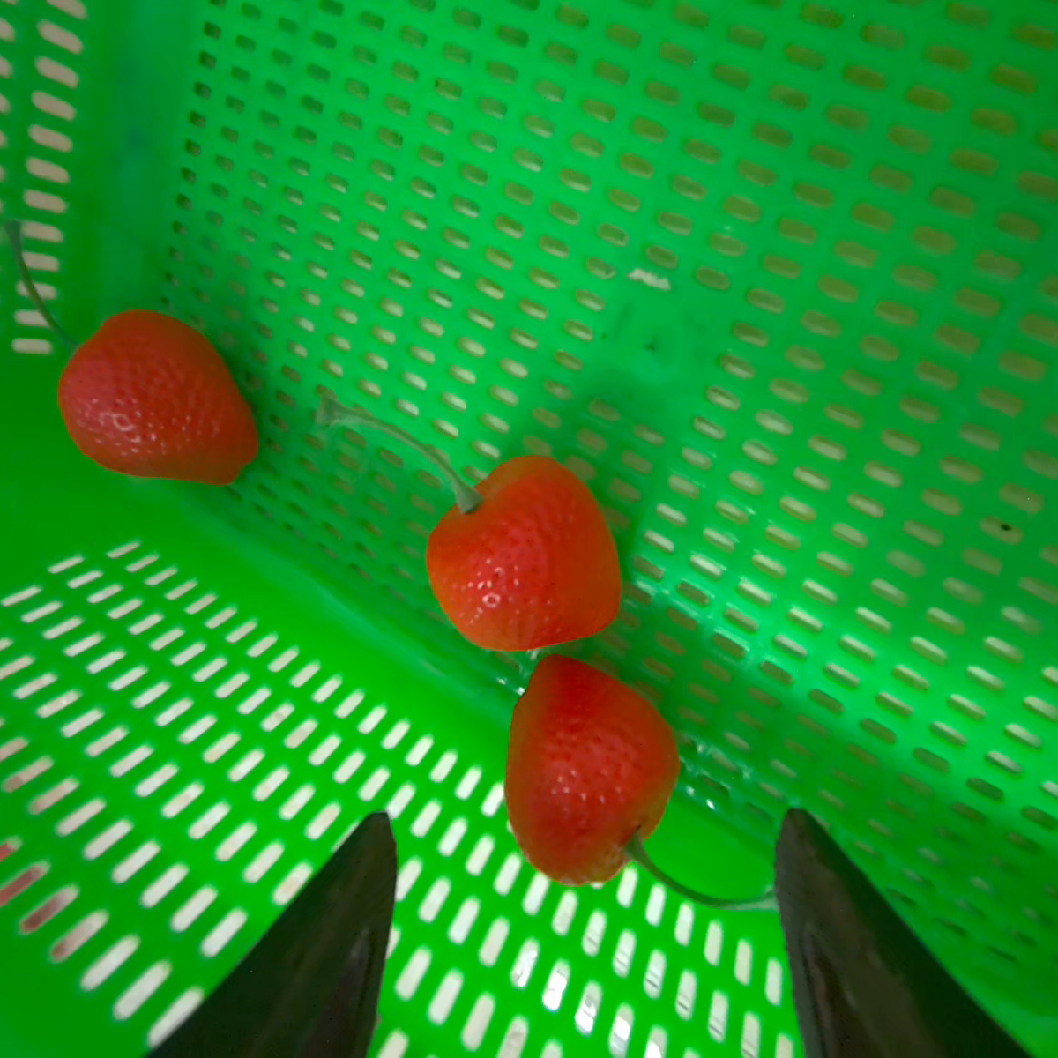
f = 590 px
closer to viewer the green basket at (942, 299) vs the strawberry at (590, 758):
The green basket
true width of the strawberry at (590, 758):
1.7 inches
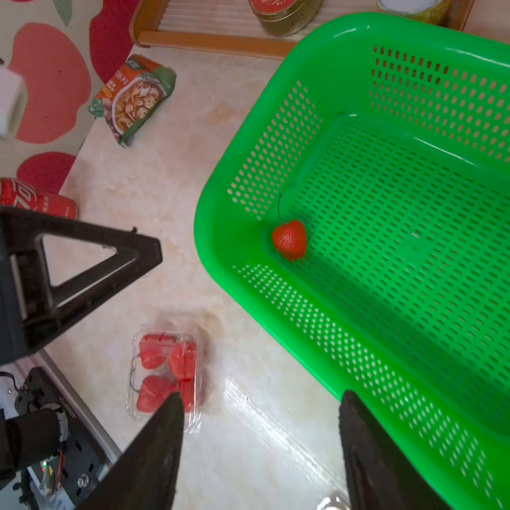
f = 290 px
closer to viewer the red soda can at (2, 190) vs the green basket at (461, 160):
The green basket
